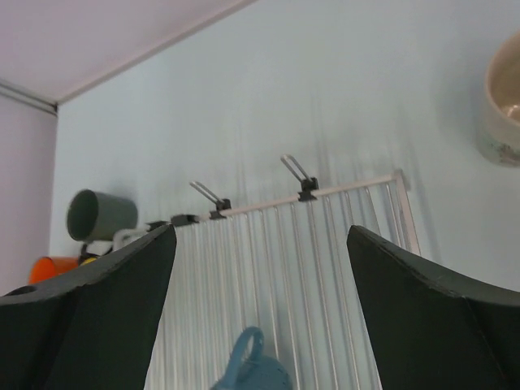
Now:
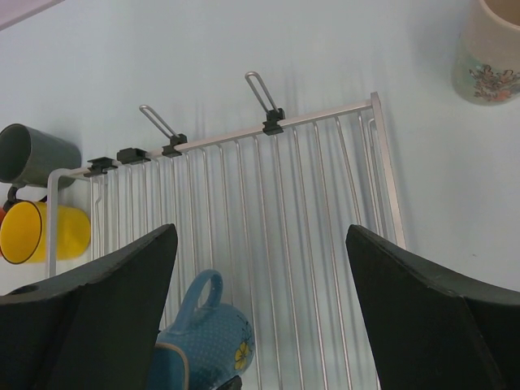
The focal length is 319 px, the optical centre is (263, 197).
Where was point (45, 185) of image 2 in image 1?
[109, 240]
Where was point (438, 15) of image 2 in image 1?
[460, 82]
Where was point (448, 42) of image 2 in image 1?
[471, 108]
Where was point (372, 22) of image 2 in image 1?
[396, 89]
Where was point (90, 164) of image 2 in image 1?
[148, 226]
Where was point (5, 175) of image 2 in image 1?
[78, 234]
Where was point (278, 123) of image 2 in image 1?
[312, 193]
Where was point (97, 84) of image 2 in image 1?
[151, 147]
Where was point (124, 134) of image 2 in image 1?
[175, 193]
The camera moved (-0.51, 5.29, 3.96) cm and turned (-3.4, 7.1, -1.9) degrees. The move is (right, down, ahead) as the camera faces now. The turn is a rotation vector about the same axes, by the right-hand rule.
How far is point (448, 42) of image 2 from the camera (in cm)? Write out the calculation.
Match in image 1: (471, 108)
Lens distortion: small
With the camera's turn undone = (471, 108) rotated by (3.4, -7.1, 1.9) degrees = (424, 100)
Disparity in y = 100 - 42 = 58 px
Pixels from centre = 100 - 197 = -97 px
Depth = (focal length * move down - pixels from centre * move ahead) / disparity = (319 * 5.29 - (-97) * 3.96) / 58 = (1687.51 - (-384.12)) / 58 = 2071.63 / 58 = 35.7 cm
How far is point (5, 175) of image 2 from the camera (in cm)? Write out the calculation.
Match in image 1: (78, 234)
Lens distortion: small
With the camera's turn undone = (78, 234) rotated by (3.4, -7.1, 1.9) degrees = (21, 210)
Disparity in y = 210 - 175 = 35 px
Pixels from centre = 210 - 197 = 13 px
Depth = (focal length * move down - pixels from centre * move ahead) / disparity = (319 * 5.29 - 13 * 3.96) / 35 = (1687.51 - 51.48) / 35 = 1636.03 / 35 = 46.7 cm
